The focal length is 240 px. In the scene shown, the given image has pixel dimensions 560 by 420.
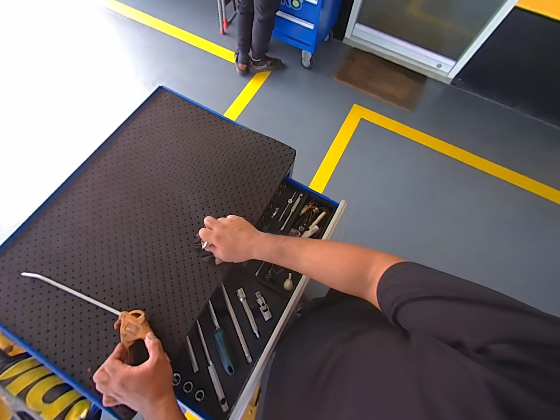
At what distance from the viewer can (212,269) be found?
1.772 ft

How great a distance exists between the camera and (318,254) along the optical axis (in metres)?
0.429

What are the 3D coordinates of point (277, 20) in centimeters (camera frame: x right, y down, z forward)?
(-2.1, -145.6, 182.1)

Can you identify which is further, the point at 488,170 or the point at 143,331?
the point at 488,170

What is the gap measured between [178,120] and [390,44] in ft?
7.512

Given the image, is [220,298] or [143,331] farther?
[220,298]

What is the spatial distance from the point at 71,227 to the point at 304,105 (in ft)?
6.116

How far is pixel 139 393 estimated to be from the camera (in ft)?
1.365

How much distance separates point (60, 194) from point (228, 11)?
2.430 m

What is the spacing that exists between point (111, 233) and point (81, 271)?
3.88 inches

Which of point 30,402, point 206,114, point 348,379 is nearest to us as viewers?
point 348,379

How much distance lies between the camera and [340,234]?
58.91 inches

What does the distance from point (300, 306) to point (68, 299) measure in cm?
50.4

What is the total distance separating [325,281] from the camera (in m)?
0.421

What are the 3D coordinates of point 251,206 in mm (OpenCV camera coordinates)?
(-71, -10, 586)

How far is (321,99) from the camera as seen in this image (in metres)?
2.012

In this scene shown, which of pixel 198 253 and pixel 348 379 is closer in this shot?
pixel 348 379

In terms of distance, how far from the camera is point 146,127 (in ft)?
2.182

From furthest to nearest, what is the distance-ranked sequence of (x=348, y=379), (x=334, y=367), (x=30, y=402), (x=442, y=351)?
(x=30, y=402) → (x=334, y=367) → (x=348, y=379) → (x=442, y=351)

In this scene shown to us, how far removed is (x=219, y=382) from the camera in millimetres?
545

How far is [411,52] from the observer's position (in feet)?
6.918

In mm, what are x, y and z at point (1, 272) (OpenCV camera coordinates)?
(-607, 136, 517)

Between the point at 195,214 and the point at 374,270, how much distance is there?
16.55 inches
